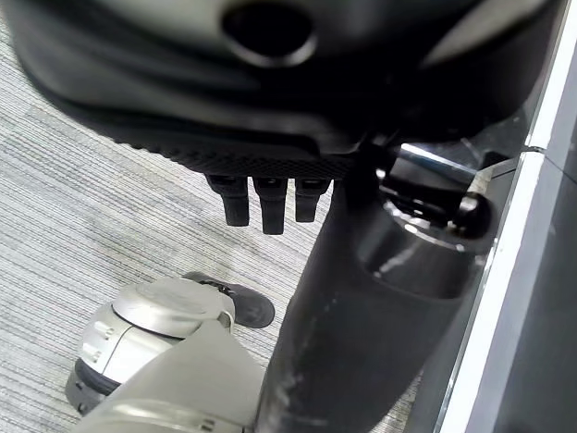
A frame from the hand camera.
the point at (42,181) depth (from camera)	52 centimeters.
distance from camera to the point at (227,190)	13 centimeters.
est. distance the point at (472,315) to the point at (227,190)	59 centimeters.
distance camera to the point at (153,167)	57 centimeters.
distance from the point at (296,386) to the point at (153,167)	57 centimeters.
